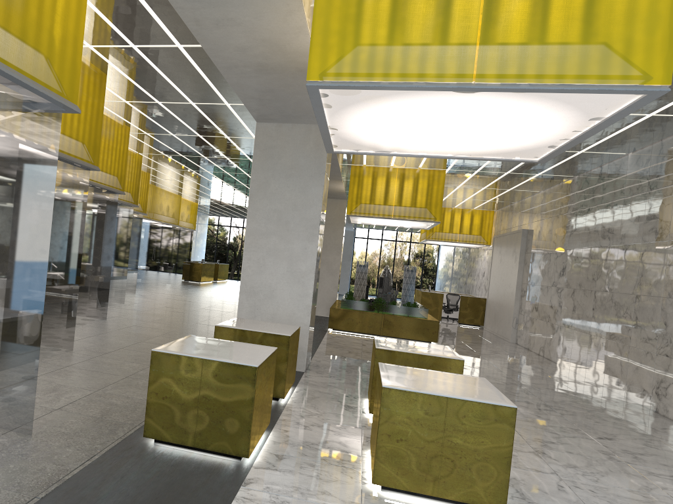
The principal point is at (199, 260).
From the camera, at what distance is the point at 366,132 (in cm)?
735

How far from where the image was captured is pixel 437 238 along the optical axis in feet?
94.5

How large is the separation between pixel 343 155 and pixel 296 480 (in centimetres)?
1361

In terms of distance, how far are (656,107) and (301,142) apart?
258 inches

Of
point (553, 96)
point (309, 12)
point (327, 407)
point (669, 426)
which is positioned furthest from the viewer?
point (669, 426)

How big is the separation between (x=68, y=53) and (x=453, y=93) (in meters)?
4.11

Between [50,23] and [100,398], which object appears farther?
[100,398]

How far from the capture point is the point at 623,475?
737cm

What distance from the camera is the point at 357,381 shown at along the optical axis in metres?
11.7

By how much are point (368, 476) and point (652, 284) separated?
10.1 meters

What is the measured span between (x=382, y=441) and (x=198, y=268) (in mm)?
36534

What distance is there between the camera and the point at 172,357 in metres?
6.58

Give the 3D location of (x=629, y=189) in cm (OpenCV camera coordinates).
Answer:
(1061, -174, 1384)

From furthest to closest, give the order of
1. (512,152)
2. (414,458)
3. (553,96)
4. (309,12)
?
1. (512,152)
2. (309,12)
3. (414,458)
4. (553,96)

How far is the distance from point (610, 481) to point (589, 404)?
553cm

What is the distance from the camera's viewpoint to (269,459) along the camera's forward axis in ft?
21.7

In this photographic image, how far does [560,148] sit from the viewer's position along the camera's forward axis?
23.3 ft

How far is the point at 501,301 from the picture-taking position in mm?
24393

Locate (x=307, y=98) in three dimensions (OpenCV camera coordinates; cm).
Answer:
(197, -297, 1025)

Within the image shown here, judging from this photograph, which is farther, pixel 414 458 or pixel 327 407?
pixel 327 407

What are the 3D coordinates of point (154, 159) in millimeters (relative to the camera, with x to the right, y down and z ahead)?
(-1845, -4098, 22636)

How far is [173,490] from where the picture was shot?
5.52 m

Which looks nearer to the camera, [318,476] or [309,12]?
[318,476]
